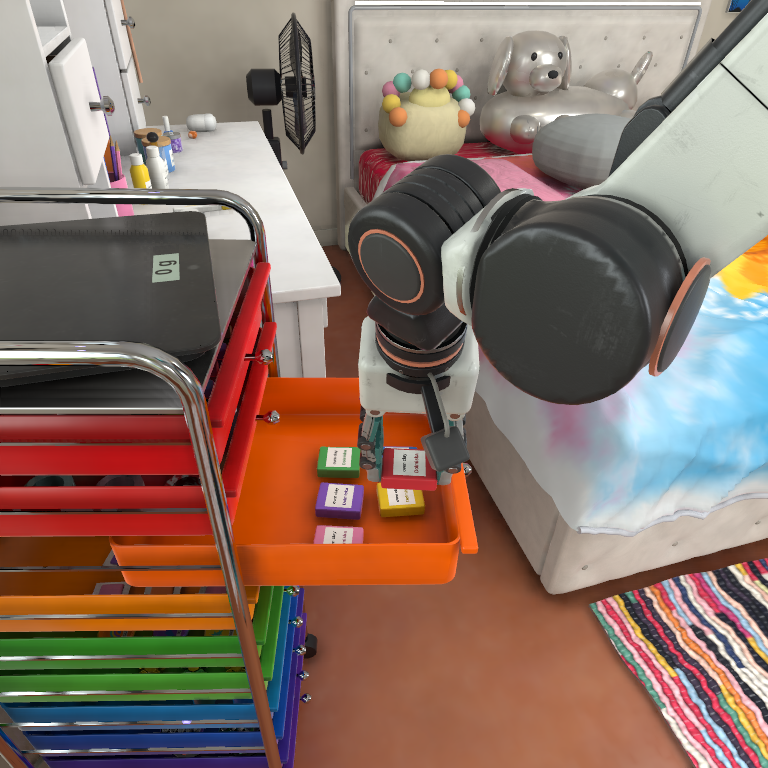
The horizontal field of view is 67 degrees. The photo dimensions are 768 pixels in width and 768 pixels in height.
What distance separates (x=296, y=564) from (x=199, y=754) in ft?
1.796

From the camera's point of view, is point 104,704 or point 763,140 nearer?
point 763,140

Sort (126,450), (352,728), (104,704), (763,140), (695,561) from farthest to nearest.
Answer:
(695,561)
(352,728)
(104,704)
(126,450)
(763,140)

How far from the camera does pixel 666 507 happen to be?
1.158 metres

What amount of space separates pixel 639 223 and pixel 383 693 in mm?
1140

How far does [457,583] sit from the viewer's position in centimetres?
136.1

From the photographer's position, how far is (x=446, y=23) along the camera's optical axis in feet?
7.734

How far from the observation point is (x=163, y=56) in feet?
7.369

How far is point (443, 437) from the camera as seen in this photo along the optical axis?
37.4 cm

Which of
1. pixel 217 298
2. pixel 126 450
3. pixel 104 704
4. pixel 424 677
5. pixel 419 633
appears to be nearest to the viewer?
pixel 126 450

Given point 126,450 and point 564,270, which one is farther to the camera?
point 126,450

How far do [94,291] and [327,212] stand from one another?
2396mm

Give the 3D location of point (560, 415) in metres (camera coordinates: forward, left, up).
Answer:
(1.191, -0.361, -0.064)

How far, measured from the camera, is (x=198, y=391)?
0.413 m

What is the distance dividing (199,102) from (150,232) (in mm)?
2068

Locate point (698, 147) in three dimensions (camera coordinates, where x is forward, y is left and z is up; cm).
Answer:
(24.7, -13.3, 10.0)

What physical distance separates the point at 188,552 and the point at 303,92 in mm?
1967

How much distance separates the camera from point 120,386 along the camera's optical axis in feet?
1.462

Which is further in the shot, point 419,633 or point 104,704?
point 419,633

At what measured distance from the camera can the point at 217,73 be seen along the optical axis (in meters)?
2.330

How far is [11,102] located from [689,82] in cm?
73.3

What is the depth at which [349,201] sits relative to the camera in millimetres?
2573

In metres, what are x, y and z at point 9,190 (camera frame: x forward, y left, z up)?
(0.629, 0.405, 0.209)
